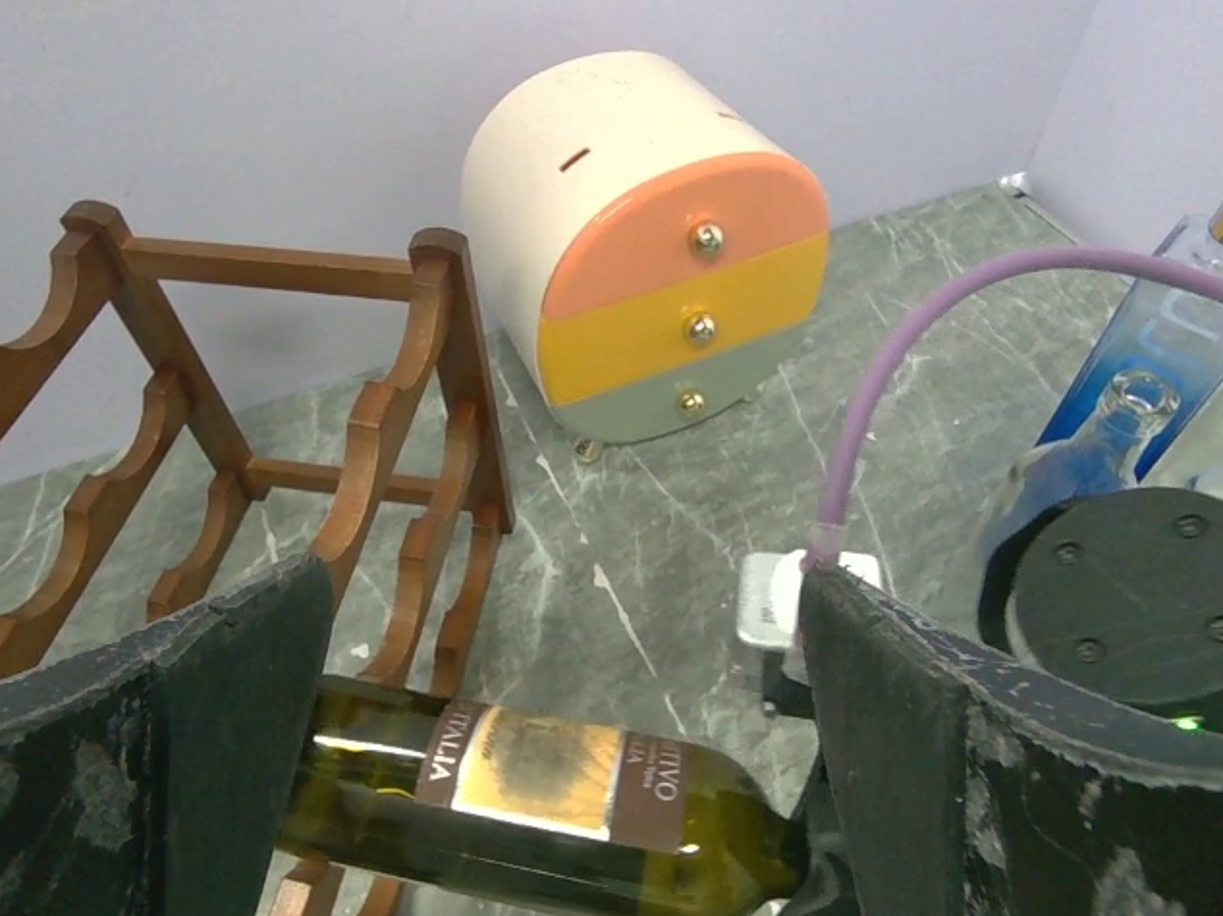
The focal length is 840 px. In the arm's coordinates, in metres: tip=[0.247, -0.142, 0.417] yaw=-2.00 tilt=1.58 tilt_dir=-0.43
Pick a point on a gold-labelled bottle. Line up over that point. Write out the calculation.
Gold-labelled bottle: at (562, 818)
Going straight down, the gripper lands at: (579, 861)
Error right in the picture ≈ -0.006 m
Error up in the picture ≈ 0.014 m
Picture right, in the arm's axes = (cos(yaw), sin(yaw)) = (cos(-2.00), sin(-2.00)) = (-0.416, -0.909)
Picture up, in the arm's axes = (-sin(yaw), cos(yaw)) = (0.909, -0.416)
Move = error right * picture right + error up * picture up = -0.006 * (-0.416, -0.909) + 0.014 * (0.909, -0.416) = (0.015, 0.000) m
Target = tip + move = (0.247, -0.142) + (0.015, 0.000) = (0.262, -0.142) m
Length of the move = sqrt(0.015^2 + 0.000^2) = 0.015 m
Lined up to begin with (within 0.02 m)? 0.015 < 0.02, so yes
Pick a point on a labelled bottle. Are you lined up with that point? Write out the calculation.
Labelled bottle: at (1175, 336)
Going straight down, the gripper lands at: (579, 861)
Error right in the picture ≈ 0.292 m
Error up in the picture ≈ 0.232 m
Picture right, in the arm's axes = (cos(yaw), sin(yaw)) = (cos(-2.00), sin(-2.00)) = (-0.416, -0.909)
Picture up, in the arm's axes = (-sin(yaw), cos(yaw)) = (0.909, -0.416)
Move = error right * picture right + error up * picture up = 0.292 * (-0.416, -0.909) + 0.232 * (0.909, -0.416) = (0.089, -0.362) m
Target = tip + move = (0.247, -0.142) + (0.089, -0.362) = (0.336, -0.504) m
Length of the move = sqrt(0.089^2 + (-0.362)^2) = 0.373 m
Lined up (within 0.02 m)? 0.373 >= 0.02, so no
